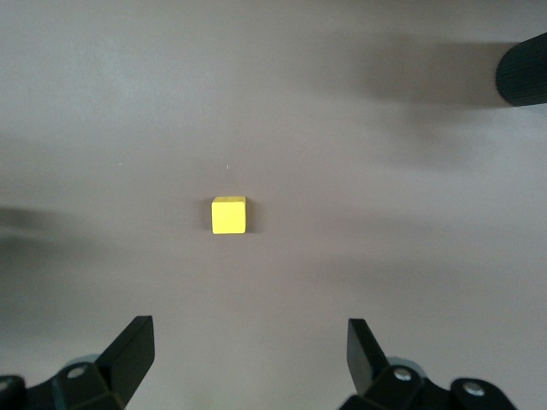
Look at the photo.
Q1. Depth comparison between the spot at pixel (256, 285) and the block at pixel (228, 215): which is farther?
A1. The spot at pixel (256, 285)

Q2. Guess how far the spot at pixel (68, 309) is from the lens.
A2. 0.585 meters

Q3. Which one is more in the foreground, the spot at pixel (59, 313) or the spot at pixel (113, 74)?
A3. The spot at pixel (113, 74)

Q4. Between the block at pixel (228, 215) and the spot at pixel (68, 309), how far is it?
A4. 0.353 meters

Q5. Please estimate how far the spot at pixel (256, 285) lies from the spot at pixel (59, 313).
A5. 0.358 meters

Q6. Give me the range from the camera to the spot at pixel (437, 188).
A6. 0.549 meters

